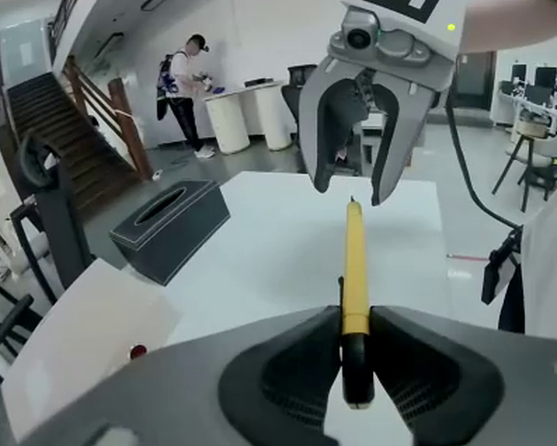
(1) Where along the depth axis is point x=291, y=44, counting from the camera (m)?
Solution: 1.971 m
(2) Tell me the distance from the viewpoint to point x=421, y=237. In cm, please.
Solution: 29.6 cm
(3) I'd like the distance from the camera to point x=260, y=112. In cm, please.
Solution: 226.4 cm
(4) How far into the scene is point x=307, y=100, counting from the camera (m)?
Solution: 0.153 m
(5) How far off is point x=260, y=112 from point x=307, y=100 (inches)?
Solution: 94.8 in
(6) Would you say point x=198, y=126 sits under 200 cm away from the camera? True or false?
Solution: false
